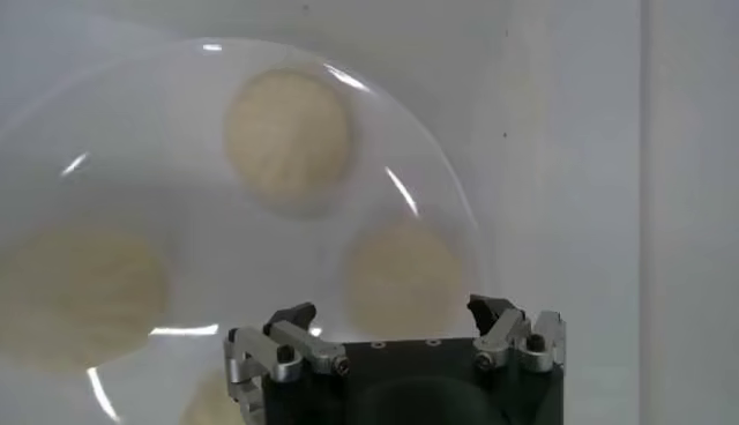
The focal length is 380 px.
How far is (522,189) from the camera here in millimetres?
320

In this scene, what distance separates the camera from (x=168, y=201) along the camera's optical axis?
0.23m

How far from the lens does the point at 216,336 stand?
0.782 feet

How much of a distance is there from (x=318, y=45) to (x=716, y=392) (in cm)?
48.0

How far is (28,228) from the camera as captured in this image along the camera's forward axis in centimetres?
20.6

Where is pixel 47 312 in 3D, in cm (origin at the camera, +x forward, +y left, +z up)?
(21.0, 18.1, -5.1)

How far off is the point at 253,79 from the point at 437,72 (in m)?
0.14

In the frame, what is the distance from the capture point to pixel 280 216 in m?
0.26

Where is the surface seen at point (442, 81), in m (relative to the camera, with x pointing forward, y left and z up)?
(0.307, -0.056, 0.112)

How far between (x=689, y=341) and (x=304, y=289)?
0.37m

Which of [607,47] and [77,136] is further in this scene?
[607,47]

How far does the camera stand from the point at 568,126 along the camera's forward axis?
0.34 m

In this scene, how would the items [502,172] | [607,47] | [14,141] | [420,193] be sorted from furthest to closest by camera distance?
1. [607,47]
2. [502,172]
3. [420,193]
4. [14,141]

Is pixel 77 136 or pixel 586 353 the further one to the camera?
pixel 586 353

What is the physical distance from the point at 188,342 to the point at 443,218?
0.630 ft

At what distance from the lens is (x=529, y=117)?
1.080ft

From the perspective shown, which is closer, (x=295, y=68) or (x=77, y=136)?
(x=77, y=136)

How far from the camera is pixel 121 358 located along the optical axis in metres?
0.22

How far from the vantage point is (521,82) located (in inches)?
13.00

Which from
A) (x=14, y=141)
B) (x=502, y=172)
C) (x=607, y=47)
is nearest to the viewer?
(x=14, y=141)

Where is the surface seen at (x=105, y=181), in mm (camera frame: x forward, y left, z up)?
(221, 157, 22)

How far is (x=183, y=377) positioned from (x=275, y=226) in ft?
0.35

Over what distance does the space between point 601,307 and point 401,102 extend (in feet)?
0.82
